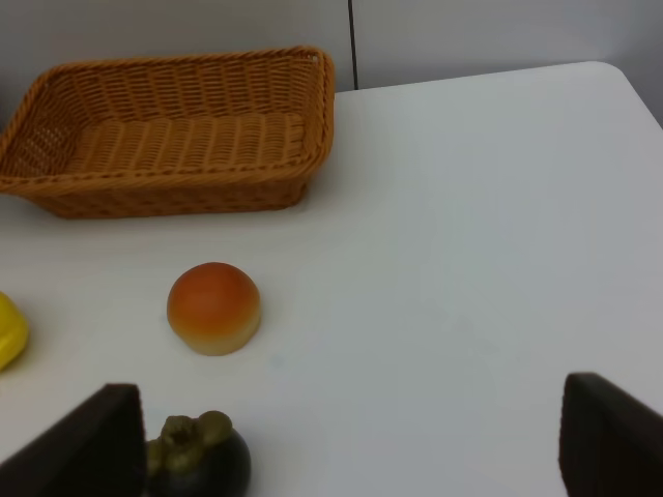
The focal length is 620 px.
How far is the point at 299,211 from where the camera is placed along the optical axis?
0.56 m

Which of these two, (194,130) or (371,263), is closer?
(371,263)

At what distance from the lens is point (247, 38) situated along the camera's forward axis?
68.7 centimetres

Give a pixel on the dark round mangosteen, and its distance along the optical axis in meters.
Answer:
(198, 456), 0.344 meters

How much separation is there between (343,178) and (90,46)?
334mm

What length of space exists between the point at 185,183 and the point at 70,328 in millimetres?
143

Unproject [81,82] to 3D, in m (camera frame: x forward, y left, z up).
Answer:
(0.662, 0.261, 0.179)

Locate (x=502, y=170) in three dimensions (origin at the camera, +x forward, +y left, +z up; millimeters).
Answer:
(568, -157, 75)

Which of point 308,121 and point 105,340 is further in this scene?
point 308,121

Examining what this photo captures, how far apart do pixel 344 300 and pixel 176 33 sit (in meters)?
0.38

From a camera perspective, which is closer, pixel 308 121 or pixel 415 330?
pixel 415 330

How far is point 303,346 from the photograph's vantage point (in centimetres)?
45.5

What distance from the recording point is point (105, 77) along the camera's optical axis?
65.9 centimetres

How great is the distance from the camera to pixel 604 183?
1.784ft

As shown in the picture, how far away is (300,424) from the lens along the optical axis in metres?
0.41

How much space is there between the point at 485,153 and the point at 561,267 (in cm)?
15.1

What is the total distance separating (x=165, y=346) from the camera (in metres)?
0.47

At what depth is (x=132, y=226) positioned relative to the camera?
56.3 cm
